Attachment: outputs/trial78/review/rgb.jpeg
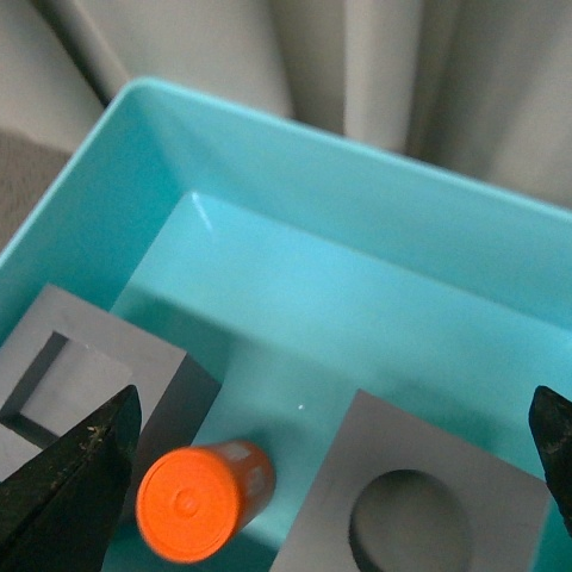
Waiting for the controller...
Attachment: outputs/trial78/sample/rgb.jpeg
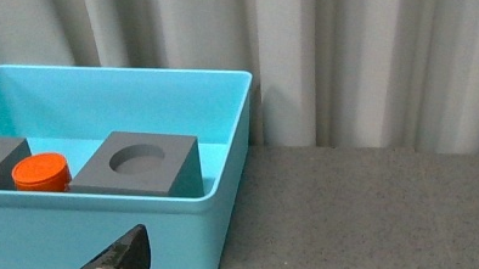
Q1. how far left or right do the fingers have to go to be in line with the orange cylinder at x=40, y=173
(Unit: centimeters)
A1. 23.8 to the left

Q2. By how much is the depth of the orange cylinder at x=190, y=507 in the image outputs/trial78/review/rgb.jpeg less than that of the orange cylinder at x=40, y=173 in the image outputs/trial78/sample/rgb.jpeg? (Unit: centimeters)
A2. 22.7

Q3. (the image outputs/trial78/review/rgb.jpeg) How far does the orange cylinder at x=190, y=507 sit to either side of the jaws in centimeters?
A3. 4.9 to the left

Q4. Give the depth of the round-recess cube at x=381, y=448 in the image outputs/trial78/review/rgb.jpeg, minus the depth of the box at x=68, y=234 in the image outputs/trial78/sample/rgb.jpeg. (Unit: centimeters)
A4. -19.5

